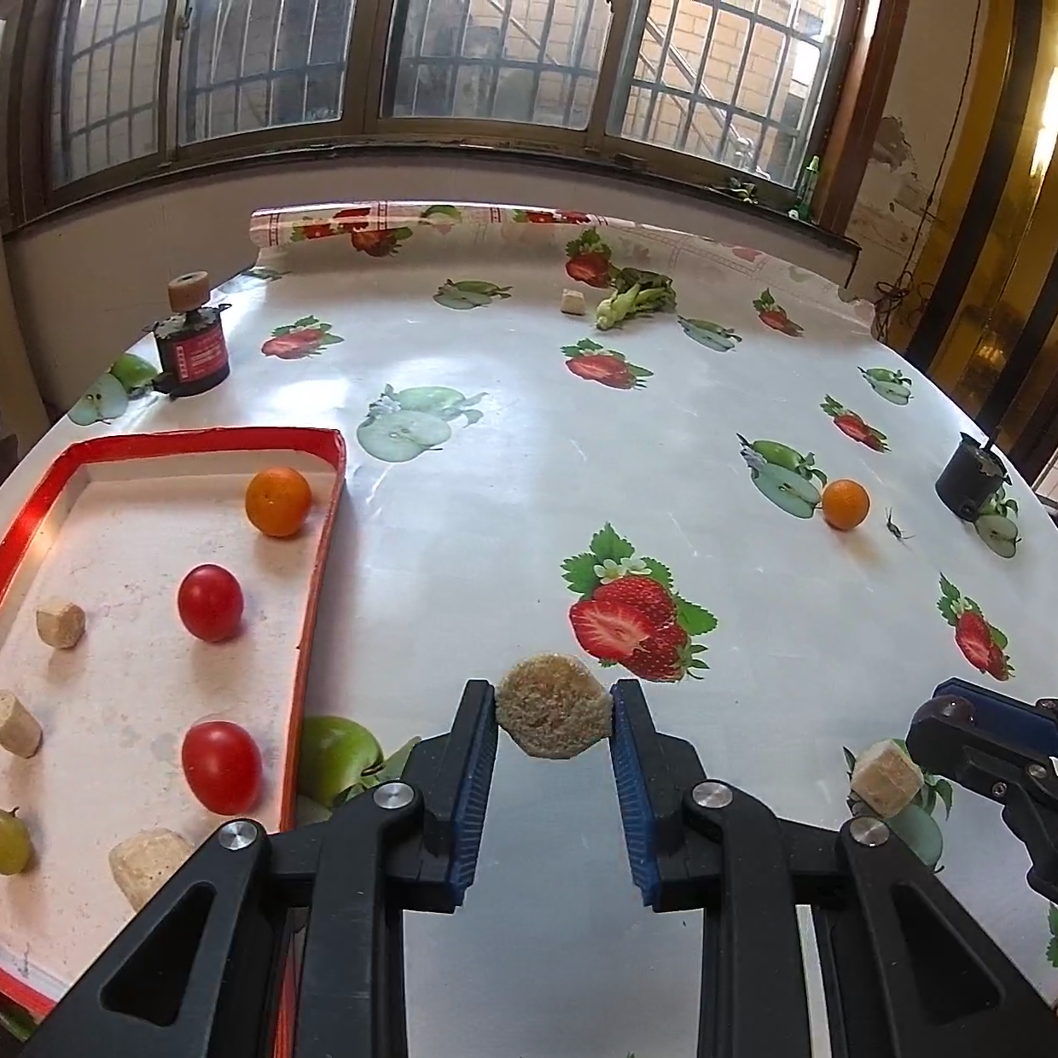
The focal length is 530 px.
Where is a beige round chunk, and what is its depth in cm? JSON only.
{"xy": [555, 710], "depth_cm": 11.4}
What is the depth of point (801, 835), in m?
0.073
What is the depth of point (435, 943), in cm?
14.1
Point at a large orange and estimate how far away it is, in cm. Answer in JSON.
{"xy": [844, 502], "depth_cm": 31.6}
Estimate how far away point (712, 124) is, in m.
1.082
